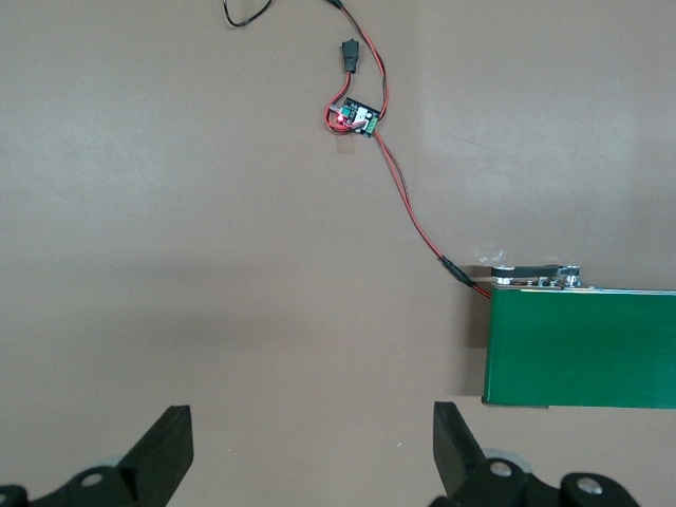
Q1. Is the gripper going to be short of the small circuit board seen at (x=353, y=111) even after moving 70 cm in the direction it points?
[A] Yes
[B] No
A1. B

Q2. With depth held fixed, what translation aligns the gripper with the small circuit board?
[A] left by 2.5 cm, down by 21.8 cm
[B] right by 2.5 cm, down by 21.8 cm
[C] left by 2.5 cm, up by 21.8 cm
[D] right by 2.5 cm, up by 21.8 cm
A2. D

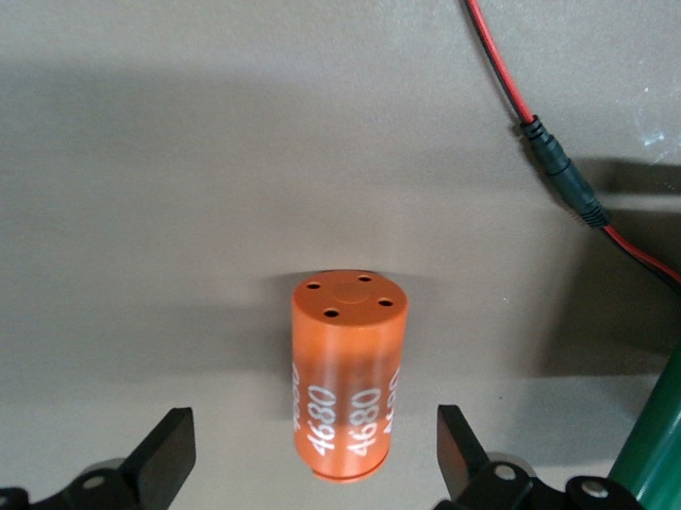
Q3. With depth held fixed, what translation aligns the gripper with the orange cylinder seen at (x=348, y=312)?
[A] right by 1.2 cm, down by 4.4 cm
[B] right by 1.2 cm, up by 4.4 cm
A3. B

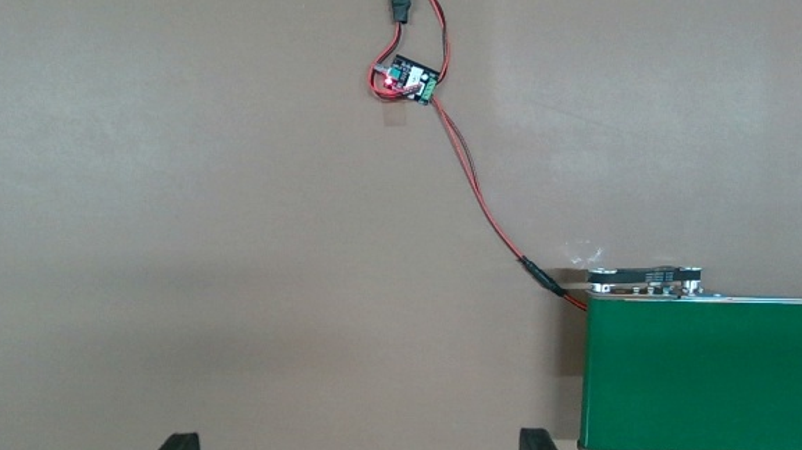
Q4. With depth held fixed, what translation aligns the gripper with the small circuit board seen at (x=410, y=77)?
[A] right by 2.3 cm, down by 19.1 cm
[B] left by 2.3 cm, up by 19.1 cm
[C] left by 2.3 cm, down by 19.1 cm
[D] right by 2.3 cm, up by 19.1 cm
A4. D

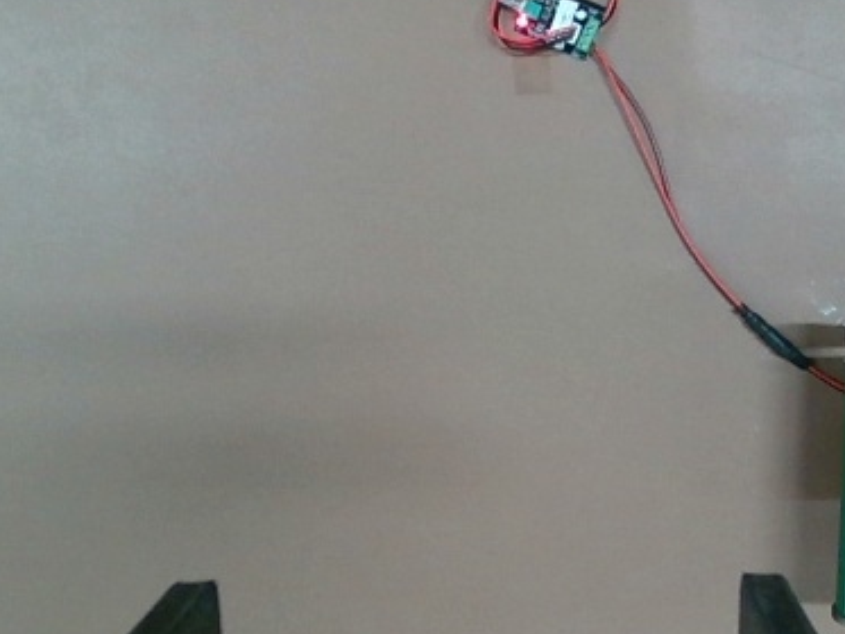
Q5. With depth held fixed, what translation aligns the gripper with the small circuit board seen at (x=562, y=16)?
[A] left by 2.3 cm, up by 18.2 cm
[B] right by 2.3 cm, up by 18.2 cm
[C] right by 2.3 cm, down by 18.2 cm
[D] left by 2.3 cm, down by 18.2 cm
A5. B

